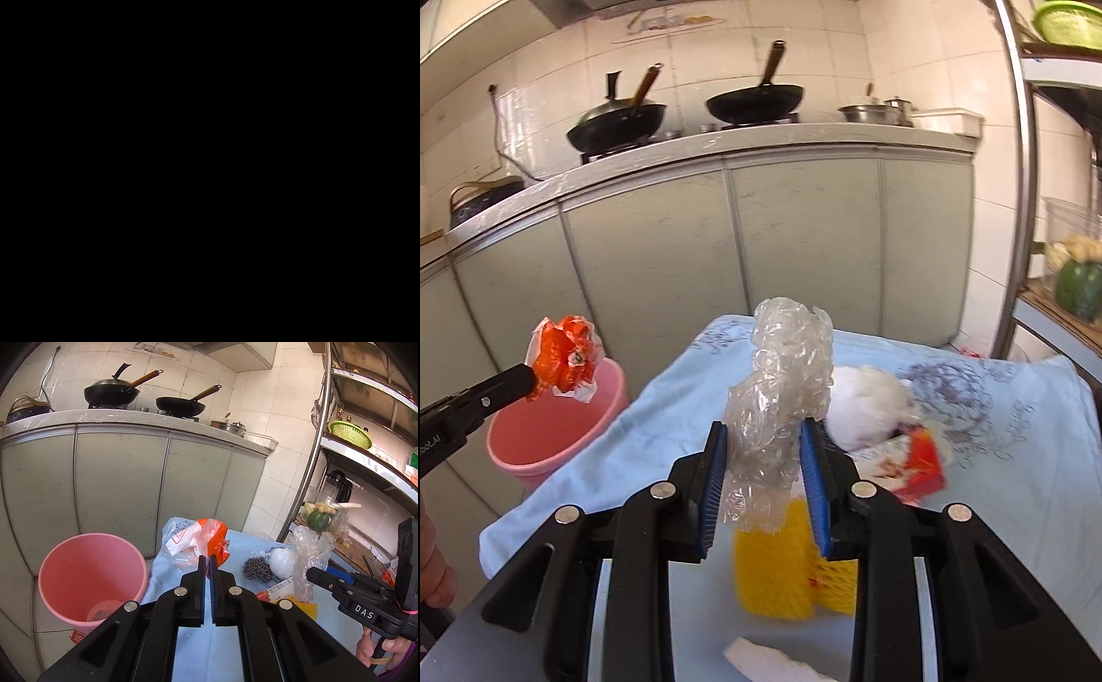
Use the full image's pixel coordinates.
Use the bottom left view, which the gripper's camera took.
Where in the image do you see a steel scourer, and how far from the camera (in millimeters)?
[257,569], 298 millimeters

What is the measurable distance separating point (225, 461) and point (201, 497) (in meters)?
0.245

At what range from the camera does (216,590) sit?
8.2cm

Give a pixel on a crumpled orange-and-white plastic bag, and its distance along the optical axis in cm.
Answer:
[201, 543], 13.6 cm

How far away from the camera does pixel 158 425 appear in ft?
1.770

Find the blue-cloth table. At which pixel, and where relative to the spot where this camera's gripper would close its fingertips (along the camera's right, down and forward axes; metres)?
(198, 650), offset (-0.012, 0.142, 0.035)

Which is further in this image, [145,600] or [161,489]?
[161,489]

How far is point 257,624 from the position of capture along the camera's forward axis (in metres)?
0.054

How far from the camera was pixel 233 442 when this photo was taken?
32.19 inches

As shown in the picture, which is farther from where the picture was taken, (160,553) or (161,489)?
(161,489)

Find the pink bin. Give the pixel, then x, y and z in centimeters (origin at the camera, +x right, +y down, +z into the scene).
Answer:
(93,575), at (-28.9, 13.9, 31.2)

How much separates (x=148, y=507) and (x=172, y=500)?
130 mm

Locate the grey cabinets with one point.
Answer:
[120,488]

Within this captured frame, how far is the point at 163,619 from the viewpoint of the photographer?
0.057 m

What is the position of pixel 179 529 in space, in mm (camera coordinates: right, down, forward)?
(-69, 24, 395)

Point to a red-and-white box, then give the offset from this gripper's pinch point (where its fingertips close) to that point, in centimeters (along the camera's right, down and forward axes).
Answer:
(281,590), offset (13.1, 9.2, 11.8)

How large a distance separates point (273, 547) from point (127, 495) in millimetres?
591

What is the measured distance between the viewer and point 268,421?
999 mm

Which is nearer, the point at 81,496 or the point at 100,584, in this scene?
the point at 100,584

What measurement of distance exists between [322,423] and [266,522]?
845mm

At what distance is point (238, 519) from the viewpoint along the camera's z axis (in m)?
1.257

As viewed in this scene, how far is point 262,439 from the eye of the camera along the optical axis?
97.3 centimetres

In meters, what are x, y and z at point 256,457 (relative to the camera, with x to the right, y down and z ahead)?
(0.340, -0.425, 1.020)
